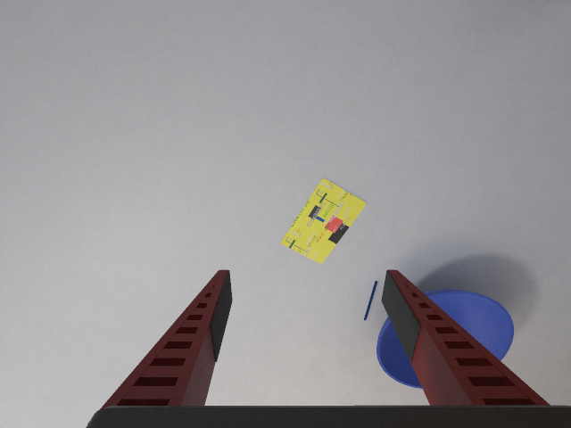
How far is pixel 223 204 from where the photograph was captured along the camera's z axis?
11.23 inches

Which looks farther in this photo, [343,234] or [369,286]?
[369,286]

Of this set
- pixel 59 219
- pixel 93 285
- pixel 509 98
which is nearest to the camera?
pixel 509 98

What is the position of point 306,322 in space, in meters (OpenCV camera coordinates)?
(0.026, 0.137, 0.345)

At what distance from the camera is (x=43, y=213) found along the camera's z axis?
29.4 cm

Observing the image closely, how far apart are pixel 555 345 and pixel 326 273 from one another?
31.8 centimetres

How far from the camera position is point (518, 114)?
0.245 meters

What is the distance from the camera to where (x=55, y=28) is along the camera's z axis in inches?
8.93

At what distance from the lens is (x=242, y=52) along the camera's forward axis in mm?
231

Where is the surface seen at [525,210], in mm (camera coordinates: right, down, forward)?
(246, -3, 281)

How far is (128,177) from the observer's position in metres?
0.276

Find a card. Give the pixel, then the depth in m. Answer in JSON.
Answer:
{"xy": [323, 221], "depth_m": 0.290}

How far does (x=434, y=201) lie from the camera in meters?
0.279

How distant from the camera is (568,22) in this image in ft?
0.716

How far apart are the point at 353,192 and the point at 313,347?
0.218 metres

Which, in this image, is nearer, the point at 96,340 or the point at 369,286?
the point at 369,286

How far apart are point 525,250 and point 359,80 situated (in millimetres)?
258

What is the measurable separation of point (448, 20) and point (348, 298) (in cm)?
28.4
